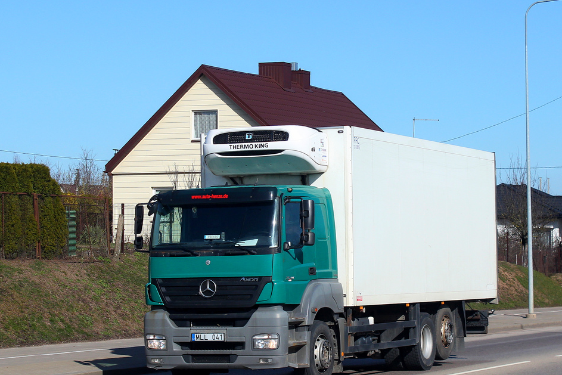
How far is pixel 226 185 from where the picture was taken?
40.5ft

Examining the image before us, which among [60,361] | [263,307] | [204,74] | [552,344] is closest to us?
[263,307]

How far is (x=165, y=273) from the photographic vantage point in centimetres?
1105

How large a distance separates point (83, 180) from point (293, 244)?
145 ft

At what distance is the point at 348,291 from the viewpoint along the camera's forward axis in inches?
465

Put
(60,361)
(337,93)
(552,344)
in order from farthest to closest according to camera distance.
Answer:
(337,93) → (552,344) → (60,361)

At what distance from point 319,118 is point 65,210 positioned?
1631cm

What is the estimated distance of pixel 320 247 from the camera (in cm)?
1150

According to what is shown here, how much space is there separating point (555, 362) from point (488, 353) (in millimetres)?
2304

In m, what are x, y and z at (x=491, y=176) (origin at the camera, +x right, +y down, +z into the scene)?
(4.10, -0.21, 16.07)

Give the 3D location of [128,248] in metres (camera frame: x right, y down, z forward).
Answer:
(-4.87, 1.94, 26.18)

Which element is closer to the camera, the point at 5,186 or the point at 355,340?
the point at 355,340

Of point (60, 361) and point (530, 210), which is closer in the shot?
point (60, 361)

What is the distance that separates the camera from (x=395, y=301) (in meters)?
12.9

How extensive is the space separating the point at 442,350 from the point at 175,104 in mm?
21830

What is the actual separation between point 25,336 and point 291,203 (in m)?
9.24

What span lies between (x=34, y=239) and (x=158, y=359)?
11959 millimetres

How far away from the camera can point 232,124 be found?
33.7 metres

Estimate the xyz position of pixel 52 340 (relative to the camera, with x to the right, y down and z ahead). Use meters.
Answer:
(-5.03, 3.38, 18.05)

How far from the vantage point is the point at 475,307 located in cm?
2842

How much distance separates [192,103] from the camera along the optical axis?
113 feet

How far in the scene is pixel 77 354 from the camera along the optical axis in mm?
15868
